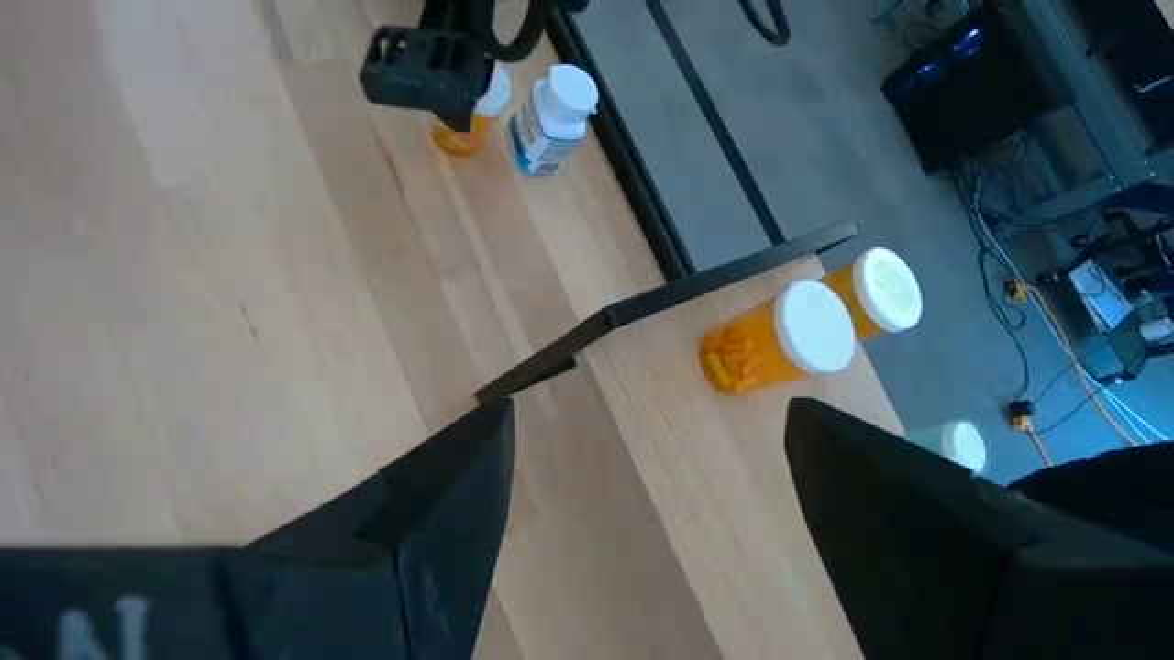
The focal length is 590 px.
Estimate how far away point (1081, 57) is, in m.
2.309
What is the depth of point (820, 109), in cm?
233.7
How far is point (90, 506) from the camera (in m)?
0.297
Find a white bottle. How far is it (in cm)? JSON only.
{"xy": [547, 125], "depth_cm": 44.1}
